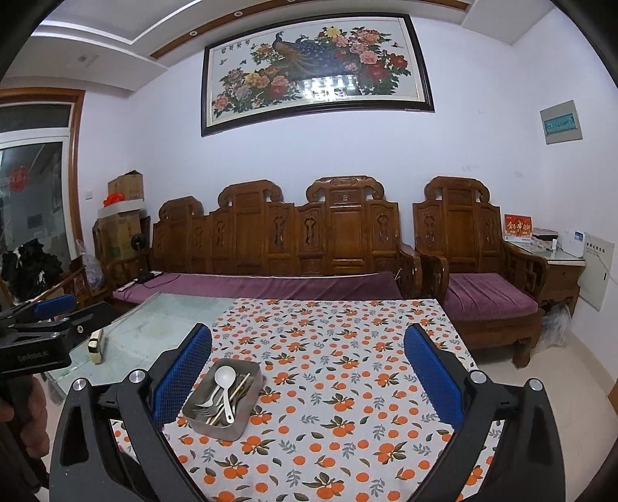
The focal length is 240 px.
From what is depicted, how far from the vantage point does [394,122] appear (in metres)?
1.353

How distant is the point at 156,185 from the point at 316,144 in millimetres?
1557

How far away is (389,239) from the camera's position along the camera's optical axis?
58.34 inches

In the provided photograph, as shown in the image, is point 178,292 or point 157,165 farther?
point 157,165

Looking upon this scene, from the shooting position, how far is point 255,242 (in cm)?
168.5

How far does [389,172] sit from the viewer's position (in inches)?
57.32

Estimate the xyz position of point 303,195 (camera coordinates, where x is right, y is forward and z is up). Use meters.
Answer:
(-0.026, 1.622, 0.452)

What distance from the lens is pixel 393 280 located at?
4.428ft

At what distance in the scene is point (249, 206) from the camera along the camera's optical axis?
1.685 m

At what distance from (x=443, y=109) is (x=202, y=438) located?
6.752ft

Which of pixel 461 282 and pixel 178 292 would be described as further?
pixel 178 292

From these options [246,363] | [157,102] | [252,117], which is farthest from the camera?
[157,102]

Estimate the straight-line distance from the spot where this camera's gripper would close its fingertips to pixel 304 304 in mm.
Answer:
809

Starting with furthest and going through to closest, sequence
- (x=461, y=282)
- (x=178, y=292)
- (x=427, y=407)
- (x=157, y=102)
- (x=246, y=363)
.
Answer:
(x=157, y=102)
(x=178, y=292)
(x=461, y=282)
(x=246, y=363)
(x=427, y=407)

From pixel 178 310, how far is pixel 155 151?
5.929ft

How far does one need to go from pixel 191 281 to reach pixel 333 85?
5.783 feet

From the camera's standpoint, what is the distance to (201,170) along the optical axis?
5.708ft

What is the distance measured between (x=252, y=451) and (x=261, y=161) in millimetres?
1705

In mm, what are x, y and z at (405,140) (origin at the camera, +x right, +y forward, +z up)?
(667, 1370, 817)

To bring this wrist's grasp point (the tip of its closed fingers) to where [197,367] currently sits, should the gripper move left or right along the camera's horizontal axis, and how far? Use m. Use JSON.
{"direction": "left", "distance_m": 0.052}

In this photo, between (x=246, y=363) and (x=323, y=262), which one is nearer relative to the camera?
(x=246, y=363)

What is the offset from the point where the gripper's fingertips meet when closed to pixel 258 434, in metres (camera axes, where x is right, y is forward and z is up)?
(-0.097, 0.241, -0.305)

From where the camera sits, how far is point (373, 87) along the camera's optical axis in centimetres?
130.1

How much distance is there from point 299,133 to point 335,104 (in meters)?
0.341

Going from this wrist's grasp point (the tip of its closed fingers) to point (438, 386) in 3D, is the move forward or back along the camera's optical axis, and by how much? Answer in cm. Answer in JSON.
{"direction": "back", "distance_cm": 5.4}

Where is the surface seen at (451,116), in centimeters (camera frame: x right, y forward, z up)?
(102.8, 123.2, 103.1)

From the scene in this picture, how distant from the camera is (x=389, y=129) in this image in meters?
1.377
